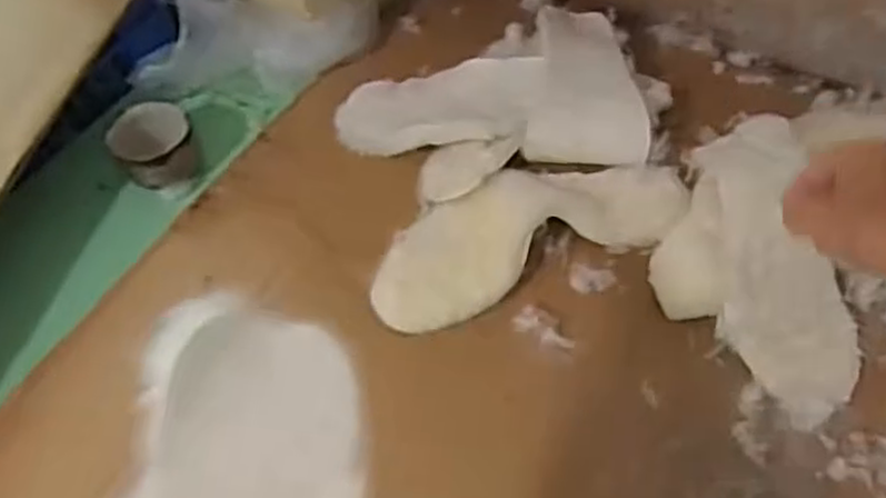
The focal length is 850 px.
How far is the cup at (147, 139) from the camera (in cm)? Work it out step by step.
Opposite edges: (106, 145), (197, 145)
Physical size ≈ 7.2 cm
Size in the image = 197 - 106 = 91 px
Distance from the camera = focal length · physical size / size in the image = 850 · 7.2 / 91 = 67.3 cm
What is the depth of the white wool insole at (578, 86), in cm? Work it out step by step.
Opposite edges: (586, 13), (586, 165)
Physical size ≈ 12.6 cm
Size in the image = 165 - 13 = 152 px
Distance from the camera = focal length · physical size / size in the image = 850 · 12.6 / 152 = 70.5 cm
